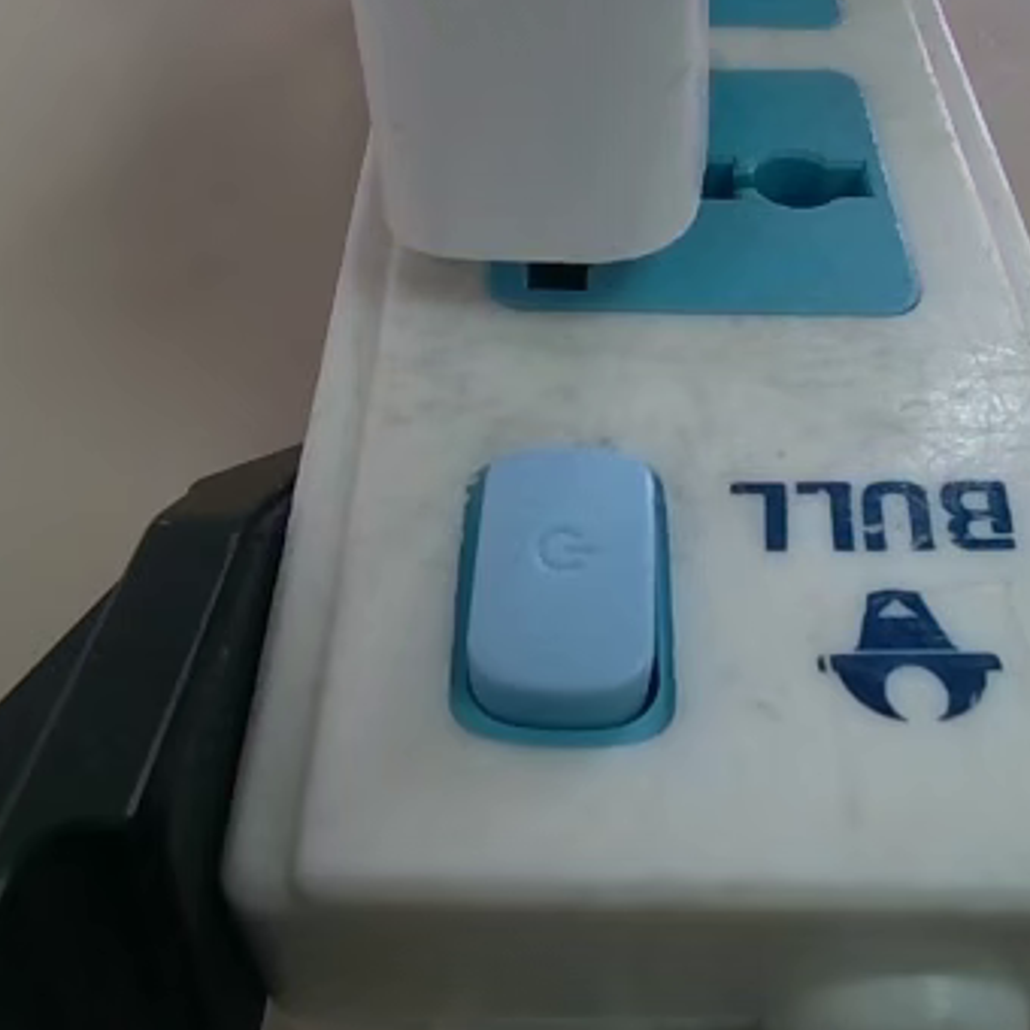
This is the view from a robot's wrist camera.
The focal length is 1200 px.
Need to know how long the light blue switch is before moving on. Give it in mm. Use a full sentence.
Answer: At its longest, the light blue switch measures roughly 19 millimeters.
Ignore everything else; how wide is the light blue switch (mm)? Use a full sentence.
Answer: Side to side, the width of the light blue switch is about 13 millimeters.
Quick check: how far is the light blue switch from the dark blue printed logo (mm)? Use a full sentence.
Answer: distance from the light blue switch to the dark blue printed logo is roughly 23 millimeters
Depth to the dark blue printed logo, please. Give it in mm. Use a full sentence.
Answer: From where the picture was taken, the dark blue printed logo is about 80 millimeters away.
How far away from the viewer does the light blue switch sit (mm)? Use a full sentence.
Answer: The camera sees the light blue switch at a depth of 73 millimeters.
